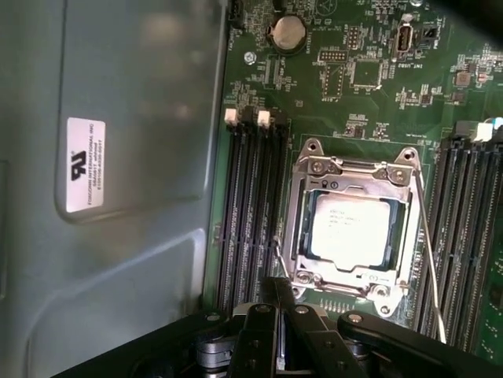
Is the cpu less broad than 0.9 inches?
nope
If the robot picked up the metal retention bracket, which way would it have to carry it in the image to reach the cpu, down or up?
down
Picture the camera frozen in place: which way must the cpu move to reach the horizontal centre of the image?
left
